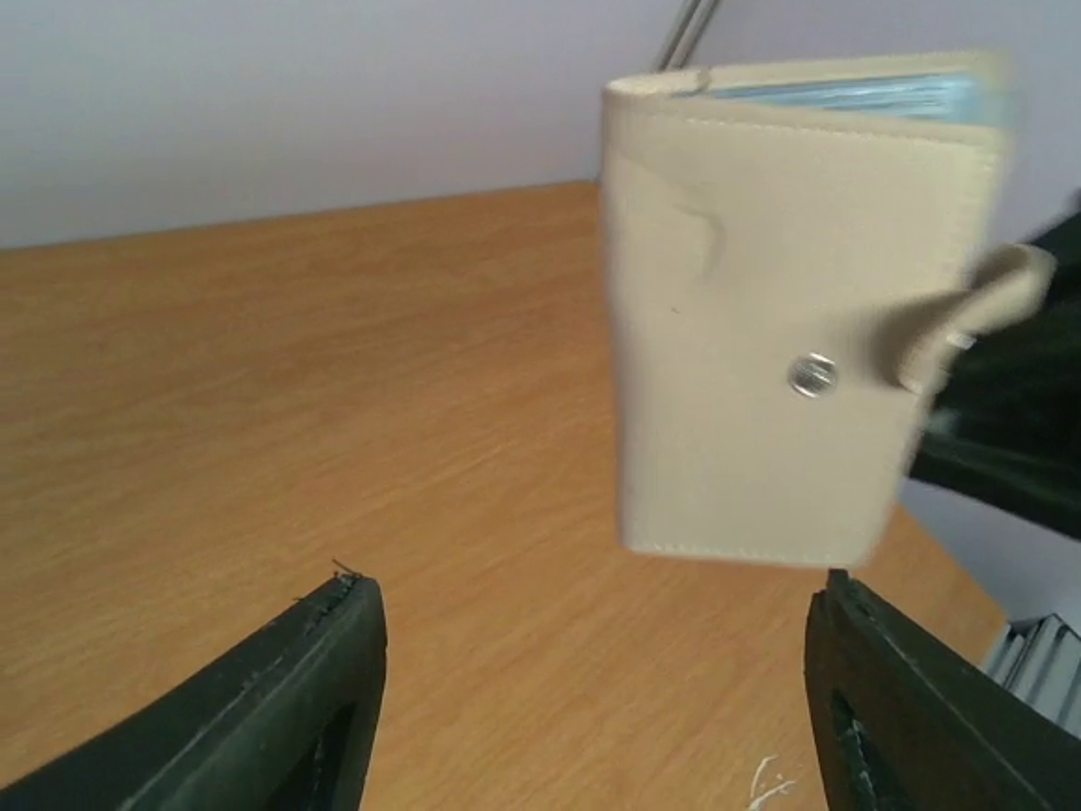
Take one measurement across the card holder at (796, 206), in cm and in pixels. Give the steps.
Physical span ≈ 9.0 cm
Edge pixels: (612, 323), (1036, 303)
Span in the image = √((1036 - 612)² + (323 - 303)²) = 424 px
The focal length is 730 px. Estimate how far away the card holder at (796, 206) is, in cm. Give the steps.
Distance = focal length × physical span / span in the image = 730 × 9.0 / 424 = 15.5 cm
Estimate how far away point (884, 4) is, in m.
0.709
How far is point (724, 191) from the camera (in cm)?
14.1
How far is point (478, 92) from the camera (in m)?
0.733
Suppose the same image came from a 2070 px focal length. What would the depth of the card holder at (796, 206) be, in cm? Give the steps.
Distance = focal length × physical span / span in the image = 2070 × 9.0 / 424 = 43.9 cm
